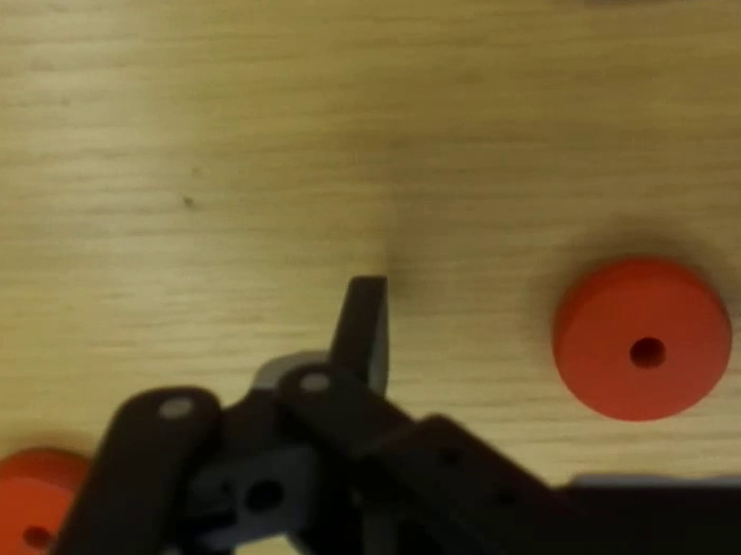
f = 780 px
- the orange disc at pixel column 644, row 310 width estimate (cm): 3.7
- lens-to-orange disc at pixel column 644, row 310 distance (cm): 15.8
